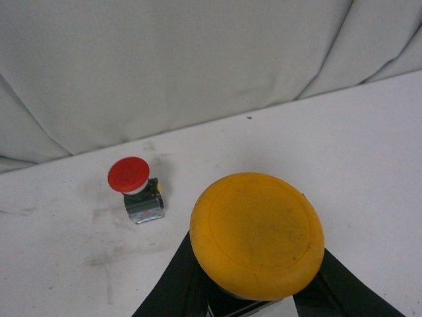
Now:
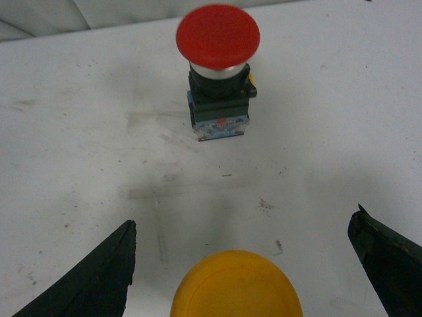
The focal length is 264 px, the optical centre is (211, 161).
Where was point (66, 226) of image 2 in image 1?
[50, 288]
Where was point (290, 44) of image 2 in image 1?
[197, 153]
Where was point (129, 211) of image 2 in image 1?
[91, 273]
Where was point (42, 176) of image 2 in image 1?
[37, 257]
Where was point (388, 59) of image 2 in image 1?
[258, 156]
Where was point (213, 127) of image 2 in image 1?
[141, 215]
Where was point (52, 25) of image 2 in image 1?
[48, 158]
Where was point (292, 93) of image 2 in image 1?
[196, 186]
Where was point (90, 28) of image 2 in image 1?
[72, 154]
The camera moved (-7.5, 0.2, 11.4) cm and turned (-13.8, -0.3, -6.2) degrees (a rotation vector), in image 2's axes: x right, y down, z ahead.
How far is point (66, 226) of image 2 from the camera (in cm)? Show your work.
Match in image 1: (50, 288)
Lens distortion: small
With the camera's turn undone = (50, 288) rotated by (13.8, 0.3, 6.2) degrees = (55, 200)
Parallax in y = 200 - 226 = -26 px
Pixels from centre = 200 - 161 = 39 px
Depth = (focal length * move down - pixels from centre * move ahead) / parallax = (264 * 0.2 - 39 * 11.4) / (-26) = (52.8 - 444.6) / (-26) = -391.8 / (-26) = 15.1 cm
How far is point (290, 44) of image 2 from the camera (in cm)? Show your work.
Match in image 1: (197, 153)
Lens distortion: small
With the camera's turn undone = (197, 153) rotated by (13.8, 0.3, 6.2) degrees = (202, 86)
Parallax in x = 202 - 290 = -88 px
Pixels from centre = 202 - 211 = -9 px
Depth = (focal length * move right - pixels from centre * move ahead) / parallax = (264 * (-7.5) - (-9) * 11.4) / (-88) = (-1980 - (-102.6)) / (-88) = -1877.4 / (-88) = 21.3 cm
